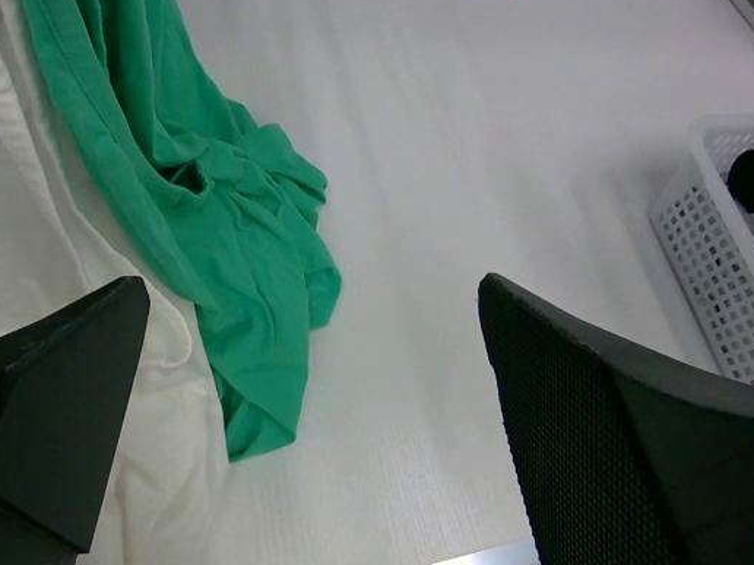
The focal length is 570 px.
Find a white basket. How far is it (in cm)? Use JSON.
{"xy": [713, 251], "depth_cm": 46.9}
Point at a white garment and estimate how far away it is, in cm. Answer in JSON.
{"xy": [6, 232], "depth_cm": 23.3}
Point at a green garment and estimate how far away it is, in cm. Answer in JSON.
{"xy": [211, 181], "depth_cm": 35.3}
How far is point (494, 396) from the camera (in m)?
0.431
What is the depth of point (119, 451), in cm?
31.6
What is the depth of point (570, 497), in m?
0.096
